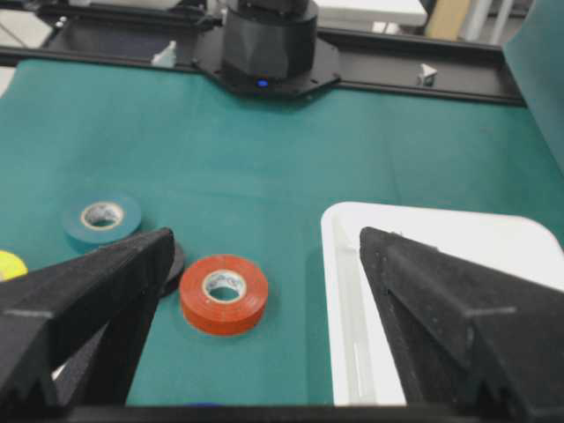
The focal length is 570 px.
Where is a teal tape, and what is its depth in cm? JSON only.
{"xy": [97, 218], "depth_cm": 53.2}
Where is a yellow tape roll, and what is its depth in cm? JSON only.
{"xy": [12, 266], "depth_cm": 45.9}
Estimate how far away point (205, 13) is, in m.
0.886
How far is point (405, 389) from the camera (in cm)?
12.3
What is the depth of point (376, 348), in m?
0.459
